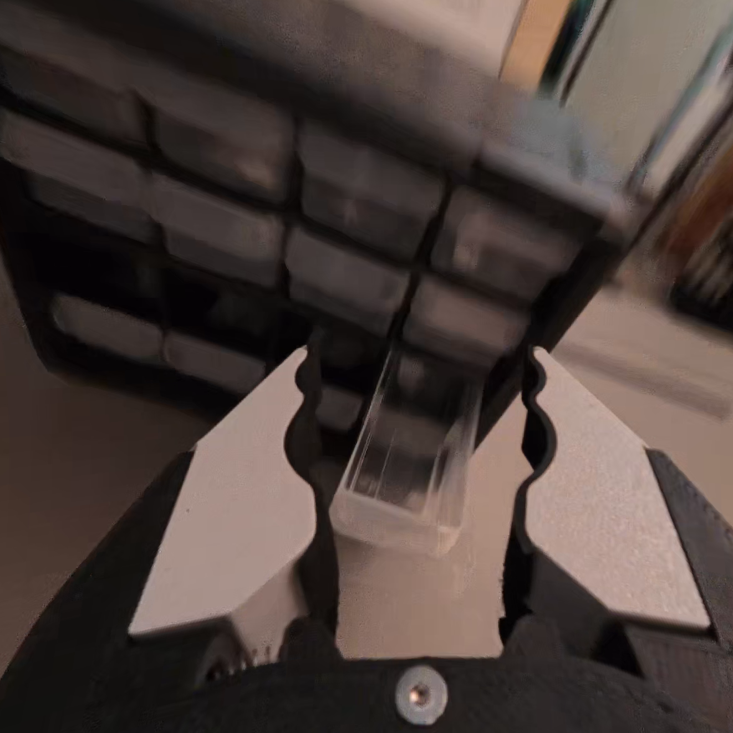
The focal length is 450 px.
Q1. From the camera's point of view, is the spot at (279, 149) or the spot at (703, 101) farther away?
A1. I think the spot at (703, 101).

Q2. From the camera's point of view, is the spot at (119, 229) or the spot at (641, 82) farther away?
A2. I think the spot at (641, 82).

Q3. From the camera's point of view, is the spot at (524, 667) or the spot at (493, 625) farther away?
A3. I think the spot at (493, 625).

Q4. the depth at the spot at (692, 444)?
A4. The camera is 41.8 centimetres from the spot at (692, 444).

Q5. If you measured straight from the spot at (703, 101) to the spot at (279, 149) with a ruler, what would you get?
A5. My estimate is 430.8 centimetres.

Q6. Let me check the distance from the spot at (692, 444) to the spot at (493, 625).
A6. About 31.8 centimetres, straight-line.

